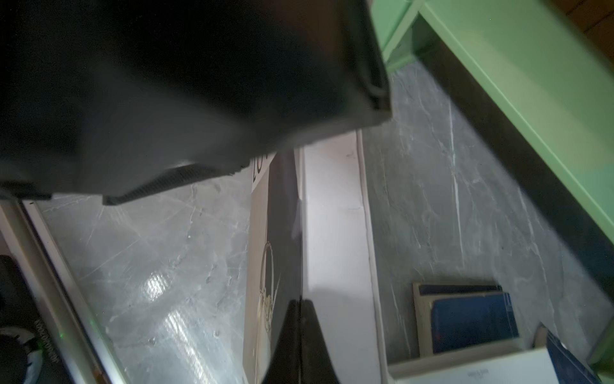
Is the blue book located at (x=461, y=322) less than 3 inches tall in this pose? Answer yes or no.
yes
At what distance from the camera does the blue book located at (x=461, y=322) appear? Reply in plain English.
10.1 inches.
